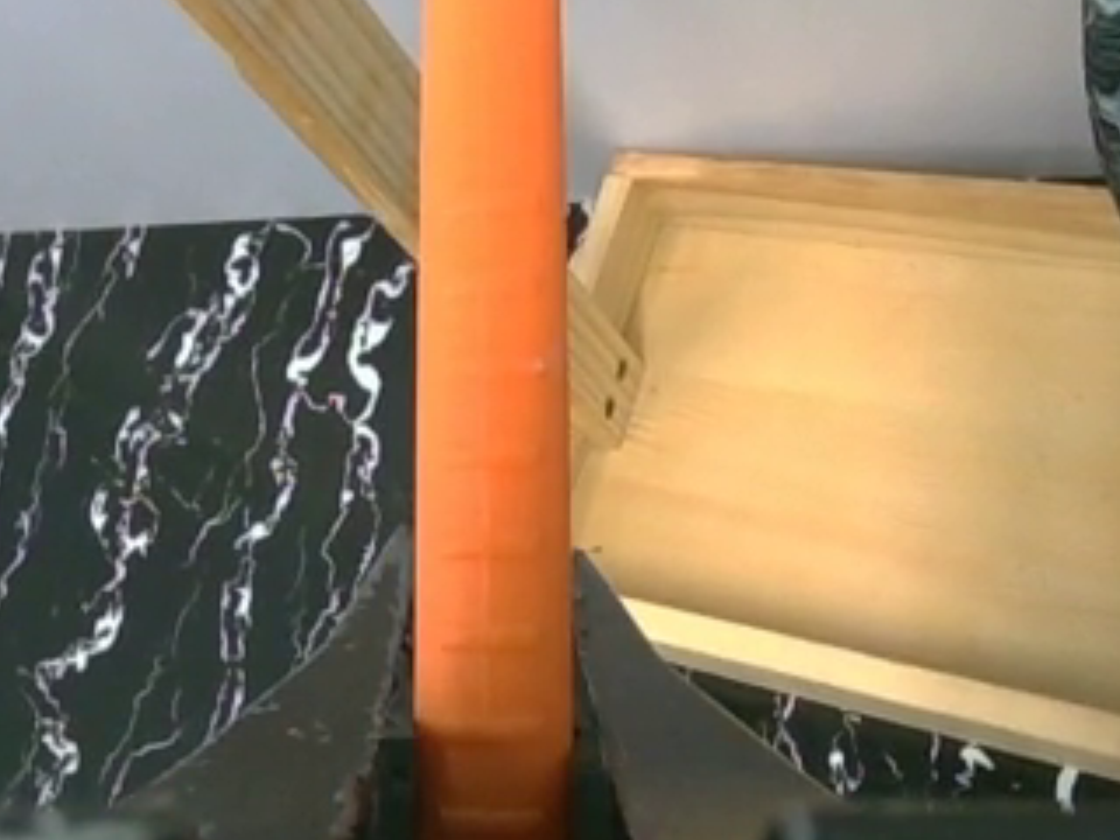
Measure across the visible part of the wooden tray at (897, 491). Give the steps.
True size ≈ 24.4 cm
Edge pixels: (885, 716), (1021, 183)
Apparent size = √((1021 - 885)² + (716 - 183)²) = 550 px
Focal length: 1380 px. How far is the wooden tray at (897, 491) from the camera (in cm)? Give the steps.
Depth = focal length · true size / apparent size = 1380 · 24.4 / 550 = 61.2 cm
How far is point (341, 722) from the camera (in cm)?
9.4
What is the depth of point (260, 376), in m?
0.803
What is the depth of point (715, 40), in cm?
60.1
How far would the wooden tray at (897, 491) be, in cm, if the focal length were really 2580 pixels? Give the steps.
Depth = focal length · true size / apparent size = 2580 · 24.4 / 550 = 114.5 cm
